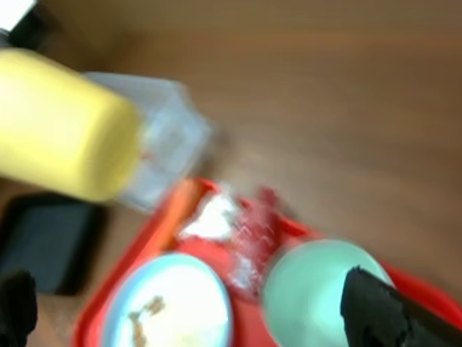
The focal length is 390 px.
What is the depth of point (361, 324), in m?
0.085
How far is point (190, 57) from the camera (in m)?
0.818
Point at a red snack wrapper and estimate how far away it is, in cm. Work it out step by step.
Position in the image: (257, 234)
Edge pixels: (238, 291), (273, 191)
Size in pixels = sqrt((273 - 238)^2 + (291 - 191)^2) = 106 px
Actual size: about 12.6 cm
Depth = focal length * actual size / size in pixels = 390 * 12.6 / 106 = 46.4 cm
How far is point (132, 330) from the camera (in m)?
0.500
